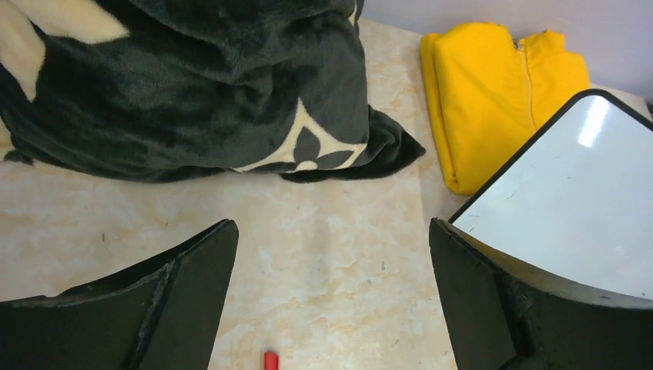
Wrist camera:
Question: Give me the depth of the spot at pixel (x=551, y=221). A rough figure will do. Answer in a sentence.
Answer: Measured from the camera, the spot at pixel (x=551, y=221) is 36 centimeters away.

Question: Tell me the distance between the spot at pixel (x=185, y=267) and the spot at pixel (x=161, y=176). A rough figure will do. Answer in a sentence.
Answer: The actual distance between the spot at pixel (x=185, y=267) and the spot at pixel (x=161, y=176) is close to 26 centimeters.

Question: Please report the distance between the lens and the spot at pixel (x=248, y=354). A rough figure will do. Answer in a sentence.
Answer: The z-distance from the camera to the spot at pixel (x=248, y=354) is 31 centimeters.

